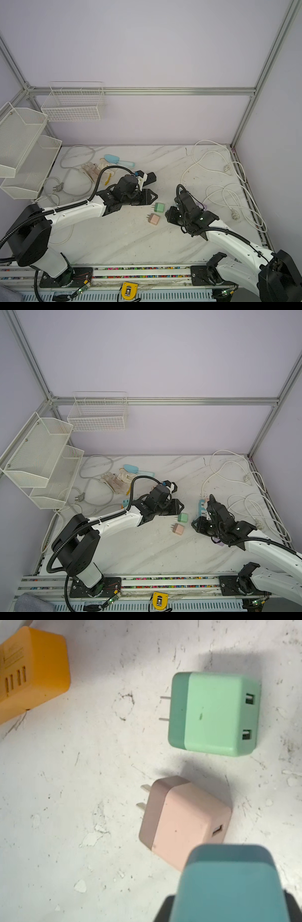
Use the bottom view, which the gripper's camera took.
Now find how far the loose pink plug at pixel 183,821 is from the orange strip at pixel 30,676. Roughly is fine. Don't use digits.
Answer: Eighteen centimetres.
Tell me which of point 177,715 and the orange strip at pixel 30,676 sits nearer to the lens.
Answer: Point 177,715.
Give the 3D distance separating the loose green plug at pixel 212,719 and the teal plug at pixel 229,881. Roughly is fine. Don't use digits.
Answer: Ten centimetres.
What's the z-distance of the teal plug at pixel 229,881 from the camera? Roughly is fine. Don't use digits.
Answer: Seven centimetres.
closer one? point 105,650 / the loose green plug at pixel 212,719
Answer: The loose green plug at pixel 212,719.
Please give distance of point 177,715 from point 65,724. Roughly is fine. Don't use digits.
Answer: Sixteen centimetres.
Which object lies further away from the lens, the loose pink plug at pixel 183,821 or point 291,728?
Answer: The loose pink plug at pixel 183,821.
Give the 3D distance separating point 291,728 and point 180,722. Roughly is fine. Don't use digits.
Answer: Six centimetres.
